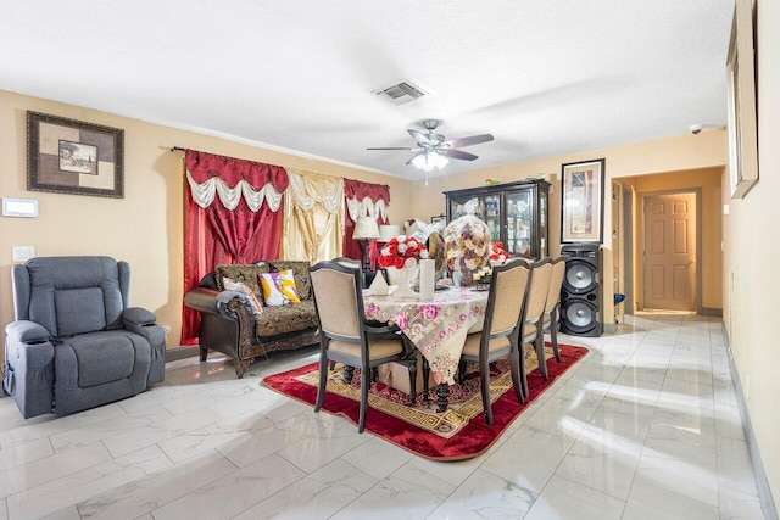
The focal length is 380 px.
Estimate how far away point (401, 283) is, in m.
2.779
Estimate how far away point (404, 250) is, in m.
2.758
